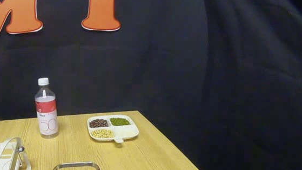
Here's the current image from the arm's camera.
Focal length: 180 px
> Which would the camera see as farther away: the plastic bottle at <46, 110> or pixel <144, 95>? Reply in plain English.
Of the plastic bottle at <46, 110> and pixel <144, 95>, the camera is farther from pixel <144, 95>.
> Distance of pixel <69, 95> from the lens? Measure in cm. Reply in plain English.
From the lens, pixel <69, 95> is about 65.0 centimetres away.
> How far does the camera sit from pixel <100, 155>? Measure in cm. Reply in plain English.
The camera sees pixel <100, 155> at a depth of 38.5 centimetres.
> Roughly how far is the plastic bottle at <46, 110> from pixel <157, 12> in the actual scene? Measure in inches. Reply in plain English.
Pixel <157, 12> lies at a distance from the plastic bottle at <46, 110> of about 26.2 inches.
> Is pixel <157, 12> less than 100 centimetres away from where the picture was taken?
Yep
